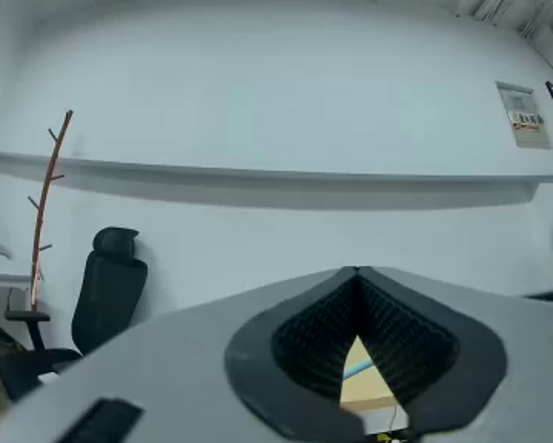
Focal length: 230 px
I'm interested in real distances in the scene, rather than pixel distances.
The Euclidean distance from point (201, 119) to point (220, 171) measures 0.3 metres.
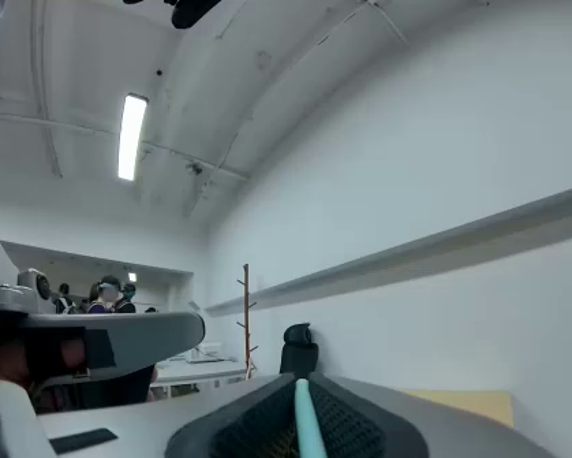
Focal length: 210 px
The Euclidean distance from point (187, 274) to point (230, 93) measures 3.2 metres.
